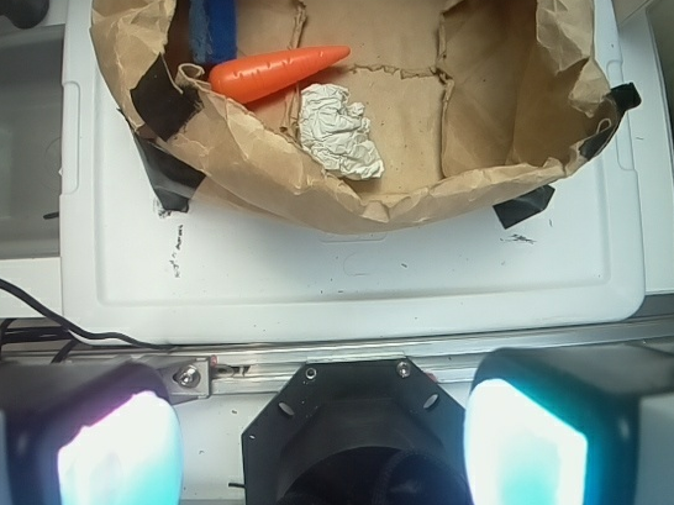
depth reading for point column 9, row 304 = 11 inches.
point column 36, row 83 camera range = 12 inches.
closest between the white paper and point column 317, row 314 = The white paper.
sensor-to-bag at column 426, row 196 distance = 6 inches.
carrot position in the image = column 278, row 69
white lid position in the image = column 352, row 274
